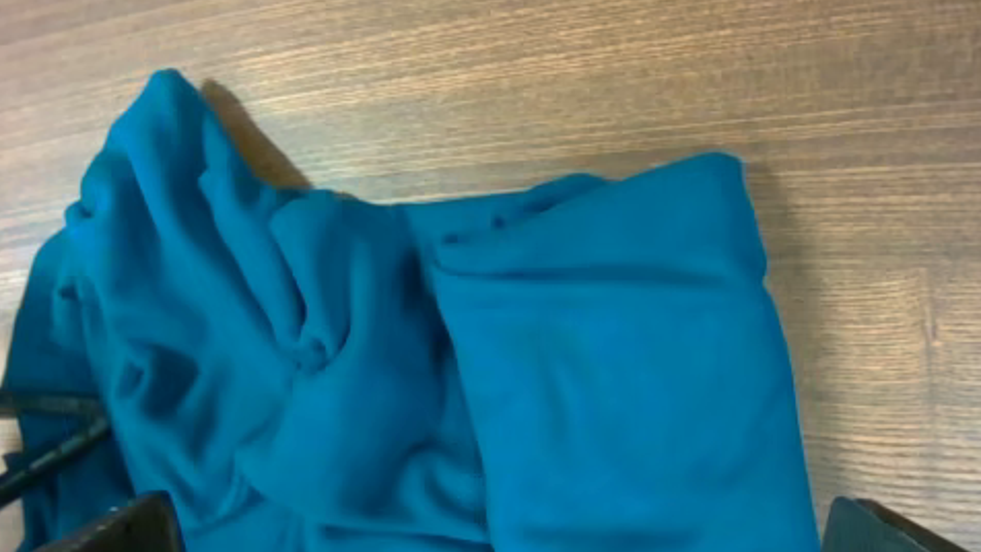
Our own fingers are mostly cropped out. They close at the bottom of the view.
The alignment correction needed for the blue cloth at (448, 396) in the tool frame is 0.033 m left and 0.106 m down.
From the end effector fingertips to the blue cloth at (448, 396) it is 0.218 m.
